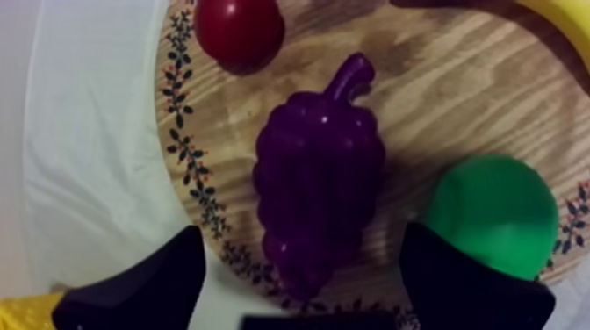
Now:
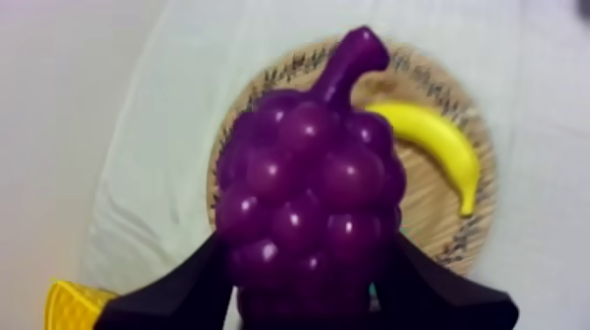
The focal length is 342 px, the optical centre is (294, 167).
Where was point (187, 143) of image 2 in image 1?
[119, 53]
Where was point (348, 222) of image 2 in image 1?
moved
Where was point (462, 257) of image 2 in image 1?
out of view
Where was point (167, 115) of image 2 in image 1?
[87, 20]
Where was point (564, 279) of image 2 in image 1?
out of view
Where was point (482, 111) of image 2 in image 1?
out of view
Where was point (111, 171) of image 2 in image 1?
[32, 123]
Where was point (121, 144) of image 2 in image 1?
[37, 81]
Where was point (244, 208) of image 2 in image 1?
moved
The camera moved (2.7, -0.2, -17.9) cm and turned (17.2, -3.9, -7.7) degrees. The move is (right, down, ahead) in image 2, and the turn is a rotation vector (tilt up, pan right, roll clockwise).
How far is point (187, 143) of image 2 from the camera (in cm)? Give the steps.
In image 1: (119, 53)
Lens distortion: too large to triangulate
Depth by eye ≈ 45.6 cm
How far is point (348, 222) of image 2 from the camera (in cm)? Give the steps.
In image 1: it moved, so can't triangulate
Depth by eye ≈ 9.7 cm
